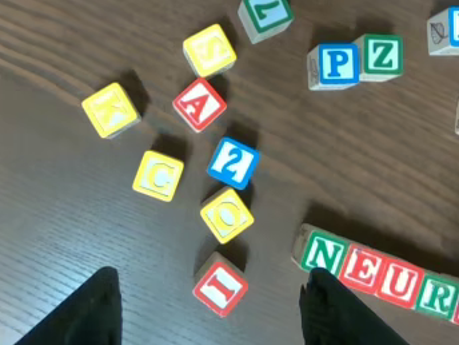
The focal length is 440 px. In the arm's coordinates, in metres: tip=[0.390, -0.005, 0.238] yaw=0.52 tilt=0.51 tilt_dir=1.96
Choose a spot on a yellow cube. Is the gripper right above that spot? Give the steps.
Yellow cube: at (159, 173)
Spot straight below the gripper: (184, 199)
Error right in the image ≈ -0.018 m
Error up in the image ≈ 0.022 m
Image right, in the arm's axes = (cos(yaw), sin(yaw)) = (cos(0.52), sin(0.52)) = (0.868, 0.497)
Image up, in the arm's axes = (-sin(yaw), cos(yaw)) = (-0.497, 0.868)
Move = error right × image right + error up × image up = -0.018 × (0.868, 0.497) + 0.022 × (-0.497, 0.868) = (-0.027, 0.010) m
Target = tip + move = (0.390, -0.005) + (-0.027, 0.010) = (0.363, 0.005) m
Distance to move = √((-0.027)² + 0.010²) = 0.029 m
Lined up (within 0.02 m)? 0.029 ≥ 0.02, so no
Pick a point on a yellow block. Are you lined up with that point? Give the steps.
Yellow block: at (108, 107)
Spot straight below the gripper: (184, 199)
Error right in the image ≈ -0.055 m
Error up in the image ≈ 0.067 m
Image right, in the arm's axes = (cos(yaw), sin(yaw)) = (cos(0.52), sin(0.52)) = (0.868, 0.497)
Image up, in the arm's axes = (-sin(yaw), cos(yaw)) = (-0.497, 0.868)
Move = error right × image right + error up × image up = -0.055 × (0.868, 0.497) + 0.067 × (-0.497, 0.868) = (-0.081, 0.031) m
Target = tip + move = (0.390, -0.005) + (-0.081, 0.031) = (0.309, 0.026) m
Distance to move = √((-0.081)² + 0.031²) = 0.087 m
Lined up (within 0.02 m)? 0.087 ≥ 0.02, so no
